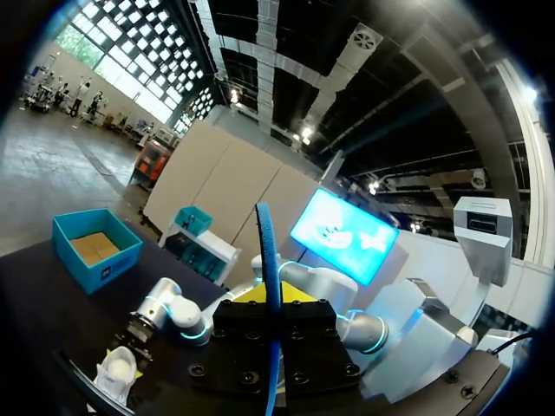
Operator: For this image, is point 238,97 less than 3 m away from the camera? Write 1 for yes and 0 for no.
Robot: 0
Operator: How much distance separates the camera from point 217,131? Measure in m.
Robot: The depth is 2.33 m.
Operator: Which is farther from the spot the photo was taken from, point 266,100 or point 262,152?
Robot: I'd go with point 266,100.
Operator: What's the depth to point 206,248? Measure in m.
Robot: Its depth is about 1.68 m.
